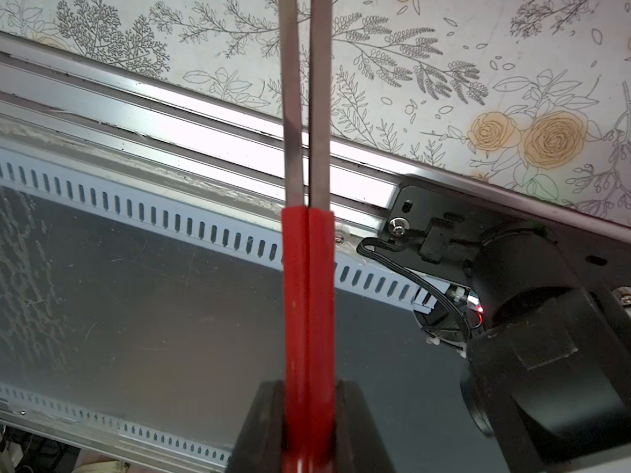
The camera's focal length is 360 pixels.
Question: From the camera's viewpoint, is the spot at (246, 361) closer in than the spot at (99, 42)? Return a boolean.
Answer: False

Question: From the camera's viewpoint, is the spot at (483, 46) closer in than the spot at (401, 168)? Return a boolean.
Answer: True

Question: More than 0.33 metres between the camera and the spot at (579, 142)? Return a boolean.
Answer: False

